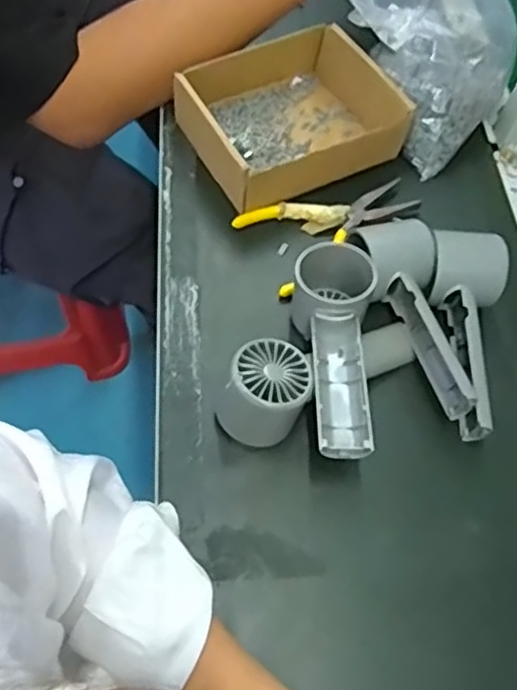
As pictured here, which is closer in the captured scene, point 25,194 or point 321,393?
point 321,393

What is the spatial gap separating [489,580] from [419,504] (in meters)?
0.06

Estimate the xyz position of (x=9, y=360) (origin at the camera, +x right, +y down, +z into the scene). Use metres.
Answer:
(-0.479, 0.030, 1.211)

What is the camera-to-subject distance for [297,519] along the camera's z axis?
1.412 ft

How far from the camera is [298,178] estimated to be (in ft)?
1.81

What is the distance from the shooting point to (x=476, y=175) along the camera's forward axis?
1.974ft

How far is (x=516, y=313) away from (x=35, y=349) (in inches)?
37.04

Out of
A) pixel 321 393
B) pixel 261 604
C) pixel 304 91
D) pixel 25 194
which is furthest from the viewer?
pixel 25 194

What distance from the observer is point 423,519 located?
439 millimetres

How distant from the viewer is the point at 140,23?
0.59m

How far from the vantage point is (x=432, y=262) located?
1.593 feet

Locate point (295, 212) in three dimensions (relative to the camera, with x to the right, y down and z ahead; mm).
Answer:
(30, -111, 552)

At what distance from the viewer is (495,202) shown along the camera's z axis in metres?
0.59

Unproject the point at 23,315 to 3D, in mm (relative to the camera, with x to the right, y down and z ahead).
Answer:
(-527, -66, 1419)

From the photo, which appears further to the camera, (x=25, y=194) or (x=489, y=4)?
(x=25, y=194)

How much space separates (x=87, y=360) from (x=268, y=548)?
0.95m

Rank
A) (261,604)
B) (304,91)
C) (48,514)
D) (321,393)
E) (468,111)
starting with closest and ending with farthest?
1. (48,514)
2. (261,604)
3. (321,393)
4. (468,111)
5. (304,91)

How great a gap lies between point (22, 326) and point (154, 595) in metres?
1.19

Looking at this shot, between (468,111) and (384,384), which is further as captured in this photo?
(468,111)

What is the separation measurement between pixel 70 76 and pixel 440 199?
0.34 m

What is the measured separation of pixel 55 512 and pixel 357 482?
209 mm

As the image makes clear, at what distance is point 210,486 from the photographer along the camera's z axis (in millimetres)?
436

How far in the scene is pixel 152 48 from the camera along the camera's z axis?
1.934 ft
